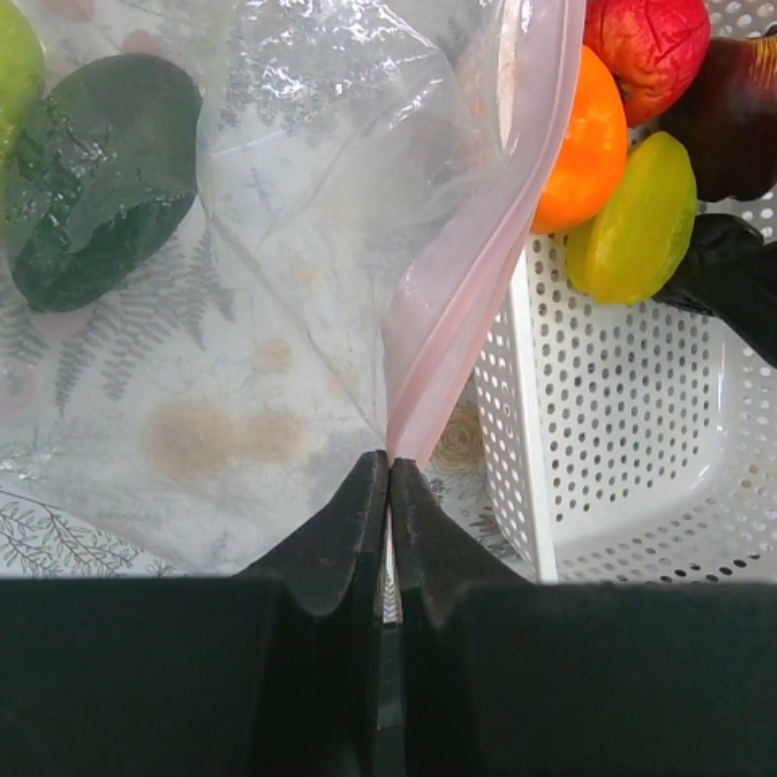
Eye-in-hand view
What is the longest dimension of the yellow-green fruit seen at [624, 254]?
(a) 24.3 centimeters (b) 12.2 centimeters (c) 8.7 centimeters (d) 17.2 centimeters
(c)
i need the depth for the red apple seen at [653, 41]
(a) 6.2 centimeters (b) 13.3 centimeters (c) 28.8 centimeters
(c)
